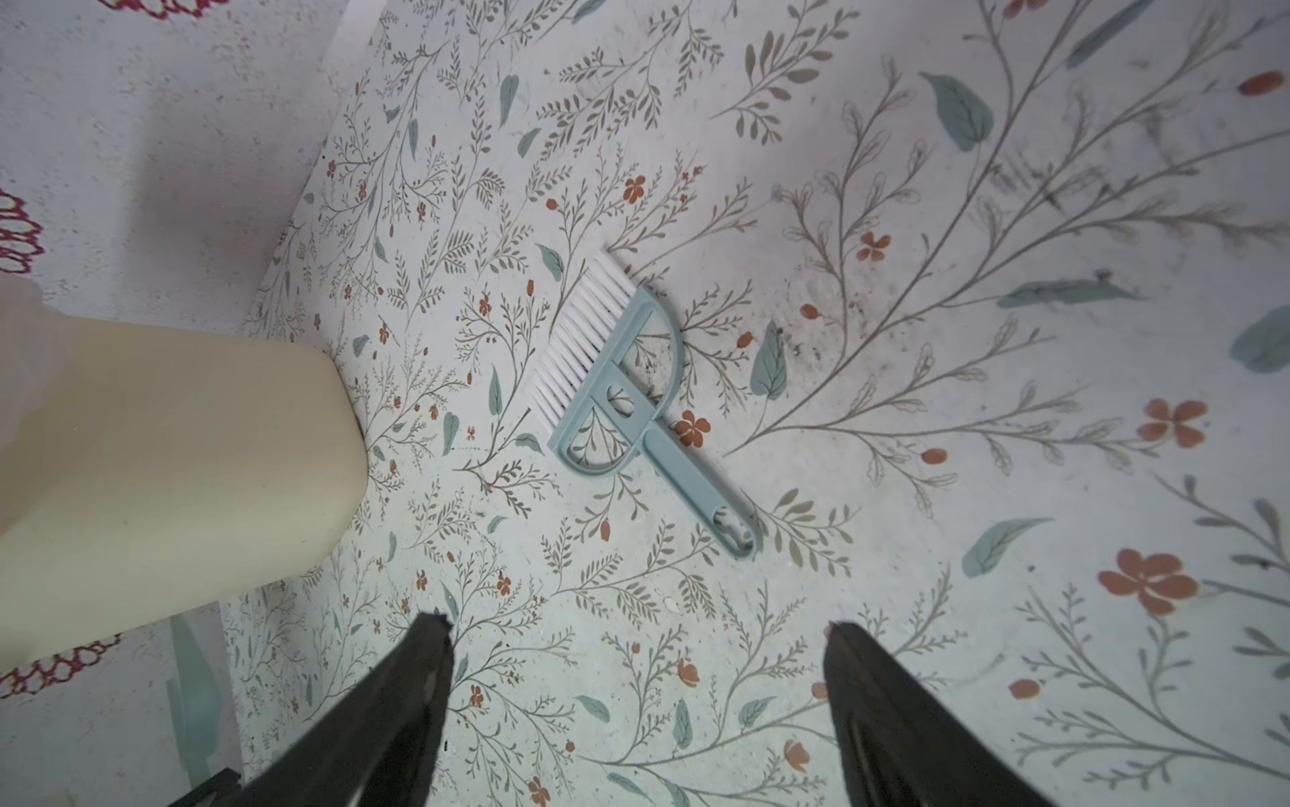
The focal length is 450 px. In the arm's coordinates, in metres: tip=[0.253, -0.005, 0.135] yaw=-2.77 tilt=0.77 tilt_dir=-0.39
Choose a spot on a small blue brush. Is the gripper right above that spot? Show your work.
Small blue brush: pixel (580, 382)
Where the gripper would land: (802, 523)
Offset right in the picture ≈ -0.125 m
Offset up in the picture ≈ 0.062 m
Picture right, in the arm's axes = (cos(yaw), sin(yaw)) = (cos(-2.77), sin(-2.77)) = (-0.932, -0.363)
Picture up, in the arm's axes = (-sin(yaw), cos(yaw)) = (0.363, -0.932)
Move = offset right * picture right + offset up * picture up = -0.125 * (-0.932, -0.363) + 0.062 * (0.363, -0.932) = (0.139, -0.012) m
New position = tip + move = (0.253, -0.005) + (0.139, -0.012) = (0.392, -0.017) m
Distance to move = sqrt(0.139^2 + (-0.012)^2) = 0.140 m
Lined up (within 0.02 m)? 0.140 >= 0.02, so no
